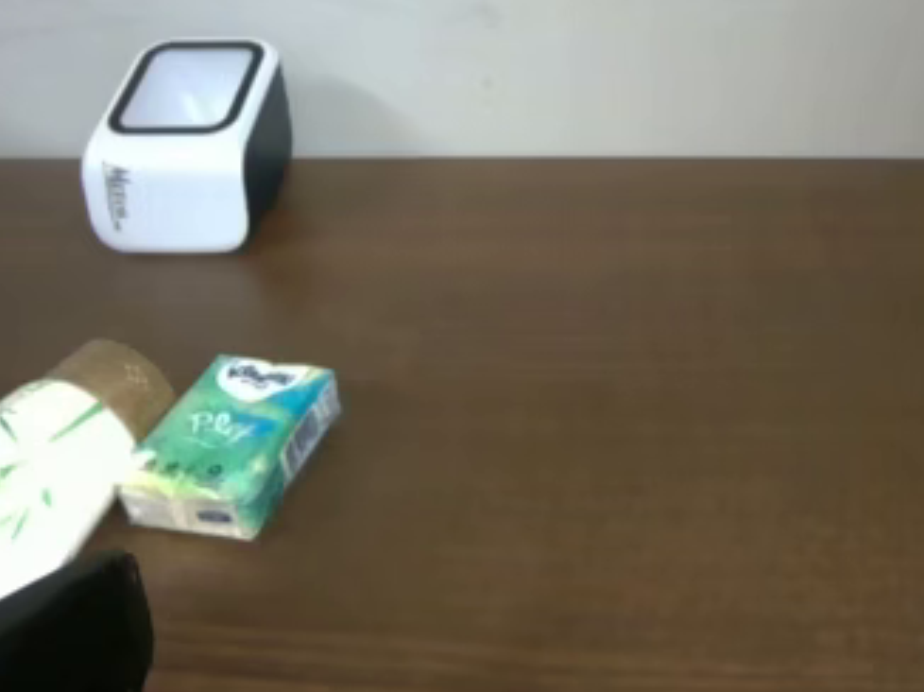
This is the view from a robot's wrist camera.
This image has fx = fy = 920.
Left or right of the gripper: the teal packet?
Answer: left
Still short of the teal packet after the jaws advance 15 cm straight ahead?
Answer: Yes
